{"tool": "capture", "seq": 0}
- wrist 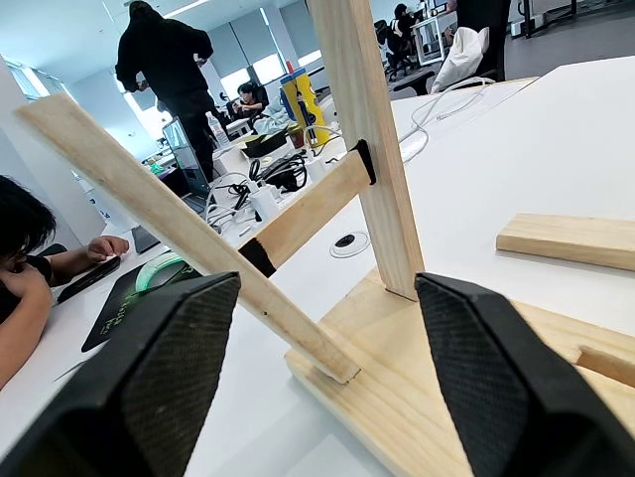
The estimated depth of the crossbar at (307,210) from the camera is 7.3 inches.
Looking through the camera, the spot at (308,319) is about 7.2 inches away.
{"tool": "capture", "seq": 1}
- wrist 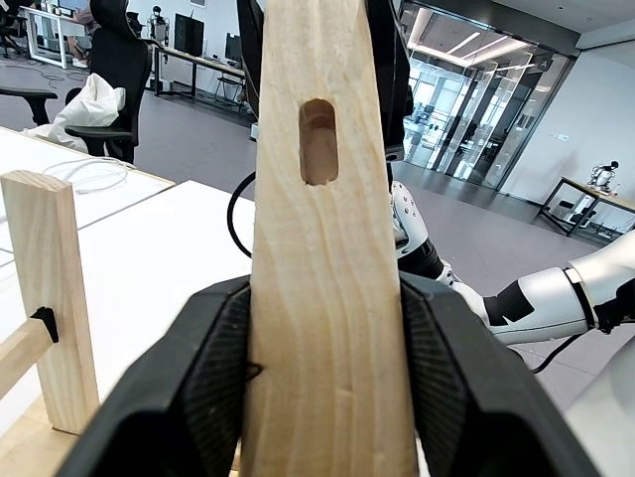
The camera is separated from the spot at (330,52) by 3.8 inches.
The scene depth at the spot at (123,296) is 17.2 inches.
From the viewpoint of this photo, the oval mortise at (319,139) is 3.8 inches away.
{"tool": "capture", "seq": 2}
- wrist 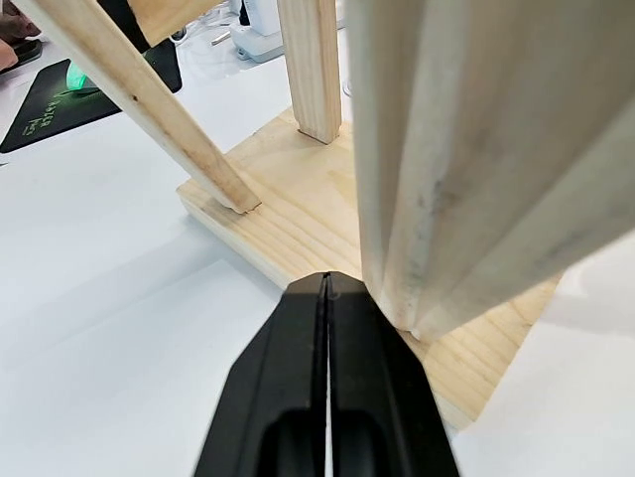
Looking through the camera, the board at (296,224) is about 7.3 inches away.
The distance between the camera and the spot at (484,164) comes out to 2.1 inches.
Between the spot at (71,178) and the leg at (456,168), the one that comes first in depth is the leg at (456,168).
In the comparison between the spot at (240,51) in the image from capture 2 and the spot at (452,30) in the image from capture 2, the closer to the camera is the spot at (452,30) in the image from capture 2.
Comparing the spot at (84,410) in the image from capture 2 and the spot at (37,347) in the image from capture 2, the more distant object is the spot at (37,347) in the image from capture 2.
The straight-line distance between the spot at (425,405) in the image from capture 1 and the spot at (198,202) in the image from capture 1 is 29.5 inches.
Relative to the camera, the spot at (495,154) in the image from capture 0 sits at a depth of 17.1 inches.
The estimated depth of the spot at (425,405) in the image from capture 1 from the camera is 2.6 inches.
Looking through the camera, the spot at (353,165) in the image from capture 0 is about 8.0 inches away.
